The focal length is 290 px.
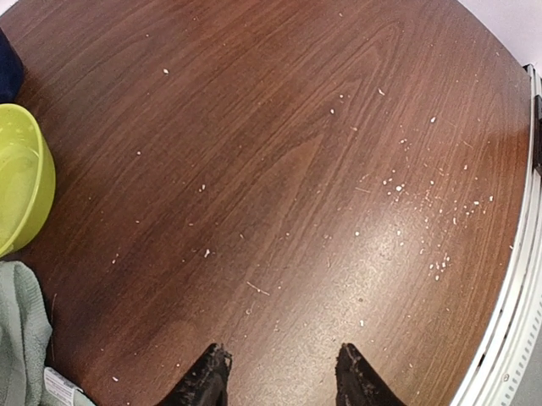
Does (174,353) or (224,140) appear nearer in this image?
(174,353)

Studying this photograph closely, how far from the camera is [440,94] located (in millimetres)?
283

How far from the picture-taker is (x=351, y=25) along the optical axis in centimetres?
27.3

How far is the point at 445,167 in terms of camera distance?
0.260 m

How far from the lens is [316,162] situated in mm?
227

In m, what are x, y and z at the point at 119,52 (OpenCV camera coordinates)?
(-0.147, -0.148, 0.209)

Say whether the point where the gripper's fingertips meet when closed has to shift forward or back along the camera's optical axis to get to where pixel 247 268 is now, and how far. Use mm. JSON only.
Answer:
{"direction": "forward", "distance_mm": 107}

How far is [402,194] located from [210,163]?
0.167 metres

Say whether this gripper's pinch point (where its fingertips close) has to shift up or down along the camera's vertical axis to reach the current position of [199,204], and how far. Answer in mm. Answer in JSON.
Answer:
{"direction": "up", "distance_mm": 58}

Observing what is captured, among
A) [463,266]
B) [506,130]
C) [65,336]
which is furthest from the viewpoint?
[506,130]

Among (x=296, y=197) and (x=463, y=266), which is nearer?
(x=296, y=197)

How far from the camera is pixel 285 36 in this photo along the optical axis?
0.249 meters

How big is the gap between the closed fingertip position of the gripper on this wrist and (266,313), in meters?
0.105

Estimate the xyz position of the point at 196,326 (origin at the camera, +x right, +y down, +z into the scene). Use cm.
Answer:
(-5.7, 8.1, 18.4)

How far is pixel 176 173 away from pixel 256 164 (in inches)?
2.39

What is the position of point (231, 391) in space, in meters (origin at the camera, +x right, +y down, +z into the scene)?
(-0.034, 0.132, 0.179)

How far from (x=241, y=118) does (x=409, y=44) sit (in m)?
0.247

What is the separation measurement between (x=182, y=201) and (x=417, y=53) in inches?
12.65

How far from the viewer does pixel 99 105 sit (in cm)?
19.7

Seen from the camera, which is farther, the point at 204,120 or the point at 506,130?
the point at 506,130

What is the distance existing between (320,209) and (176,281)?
120 millimetres

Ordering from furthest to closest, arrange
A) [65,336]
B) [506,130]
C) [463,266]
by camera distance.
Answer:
[506,130]
[463,266]
[65,336]

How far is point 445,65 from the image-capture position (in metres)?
0.300

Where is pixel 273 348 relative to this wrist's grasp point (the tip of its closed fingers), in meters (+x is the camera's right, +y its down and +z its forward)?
(-0.004, 0.047, 0.099)

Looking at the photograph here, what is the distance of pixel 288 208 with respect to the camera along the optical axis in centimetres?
21.5

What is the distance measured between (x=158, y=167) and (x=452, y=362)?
32.2 cm

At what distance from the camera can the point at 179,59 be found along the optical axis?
0.721 ft
